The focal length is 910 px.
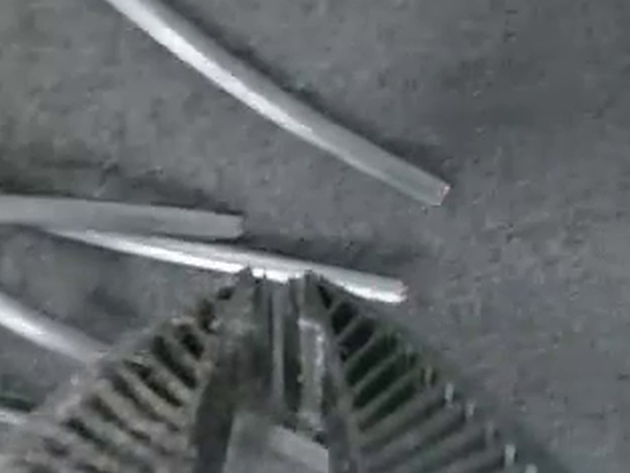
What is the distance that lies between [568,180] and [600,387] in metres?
0.04

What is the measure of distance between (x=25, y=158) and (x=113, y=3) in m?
0.03

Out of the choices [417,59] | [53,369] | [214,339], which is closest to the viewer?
[214,339]

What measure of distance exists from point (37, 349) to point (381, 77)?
0.269ft

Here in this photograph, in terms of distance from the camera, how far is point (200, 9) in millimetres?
150

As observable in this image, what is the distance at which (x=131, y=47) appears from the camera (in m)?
0.15

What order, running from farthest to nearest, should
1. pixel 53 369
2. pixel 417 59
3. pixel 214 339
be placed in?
pixel 53 369
pixel 417 59
pixel 214 339

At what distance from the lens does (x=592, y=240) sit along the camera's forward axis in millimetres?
156

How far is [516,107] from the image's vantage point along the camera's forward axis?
0.491 ft

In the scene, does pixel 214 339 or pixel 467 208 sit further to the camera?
pixel 467 208

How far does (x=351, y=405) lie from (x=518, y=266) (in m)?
0.06

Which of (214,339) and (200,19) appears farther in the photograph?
(200,19)

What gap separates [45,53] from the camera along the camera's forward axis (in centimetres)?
15.5

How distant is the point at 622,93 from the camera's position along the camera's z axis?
147 mm

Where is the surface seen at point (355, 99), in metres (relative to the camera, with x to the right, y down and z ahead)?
(0.007, -0.023, 0.152)

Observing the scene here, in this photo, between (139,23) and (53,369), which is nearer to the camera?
(139,23)

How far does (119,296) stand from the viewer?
16.8 centimetres

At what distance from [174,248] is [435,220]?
0.05 meters

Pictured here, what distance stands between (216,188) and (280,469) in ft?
0.18

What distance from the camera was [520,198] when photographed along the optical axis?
0.15 metres

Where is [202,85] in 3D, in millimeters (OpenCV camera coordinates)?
(-19, -26, 154)

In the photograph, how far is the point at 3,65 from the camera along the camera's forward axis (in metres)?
0.16

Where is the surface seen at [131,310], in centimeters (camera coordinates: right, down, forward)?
(-3.3, 1.3, 16.9)
